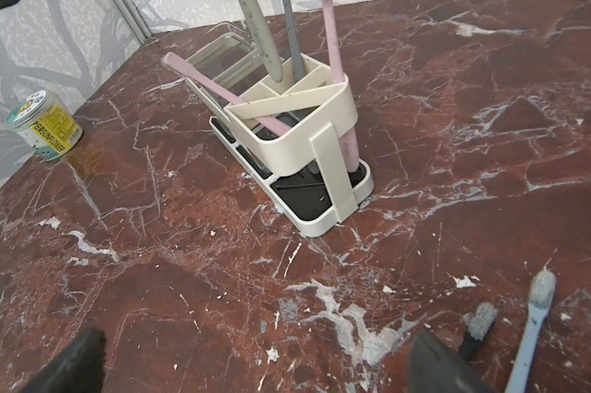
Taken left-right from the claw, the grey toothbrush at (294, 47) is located 32 millimetres to the right.
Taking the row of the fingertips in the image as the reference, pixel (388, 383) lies below it.
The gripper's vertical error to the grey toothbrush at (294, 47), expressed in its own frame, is 30 millimetres up.
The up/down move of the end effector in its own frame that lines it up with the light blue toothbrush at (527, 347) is 97 millimetres down.
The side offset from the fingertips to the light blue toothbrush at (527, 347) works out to 158 millimetres to the right.
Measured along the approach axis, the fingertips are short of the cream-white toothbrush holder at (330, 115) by 164 millimetres.
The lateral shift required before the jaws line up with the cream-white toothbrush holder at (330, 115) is 53 millimetres to the right.
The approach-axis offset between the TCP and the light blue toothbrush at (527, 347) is 68 millimetres.
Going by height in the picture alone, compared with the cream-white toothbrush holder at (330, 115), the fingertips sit lower.
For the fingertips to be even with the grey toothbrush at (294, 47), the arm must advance 224 millimetres.
